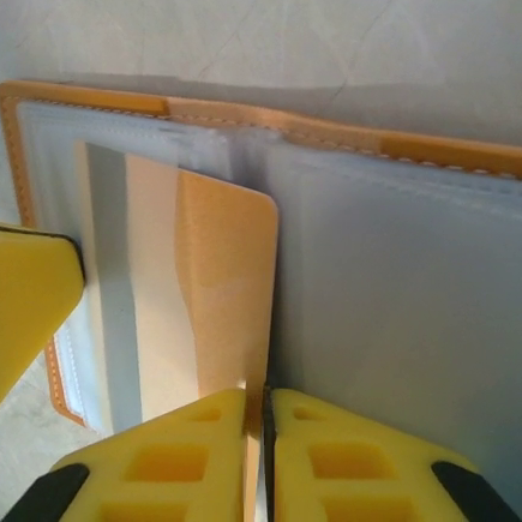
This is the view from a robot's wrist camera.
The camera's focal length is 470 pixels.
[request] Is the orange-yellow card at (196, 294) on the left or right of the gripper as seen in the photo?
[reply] left
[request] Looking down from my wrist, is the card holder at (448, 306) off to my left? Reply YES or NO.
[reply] NO
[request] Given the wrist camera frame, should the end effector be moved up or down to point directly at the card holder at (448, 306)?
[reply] up
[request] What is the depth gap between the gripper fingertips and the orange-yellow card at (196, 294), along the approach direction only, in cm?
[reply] roughly 0.9 centimetres
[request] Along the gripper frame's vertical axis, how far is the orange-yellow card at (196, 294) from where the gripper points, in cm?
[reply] 2.2 centimetres up
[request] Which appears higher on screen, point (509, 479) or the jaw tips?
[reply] the jaw tips
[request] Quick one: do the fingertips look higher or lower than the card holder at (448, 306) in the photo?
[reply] lower
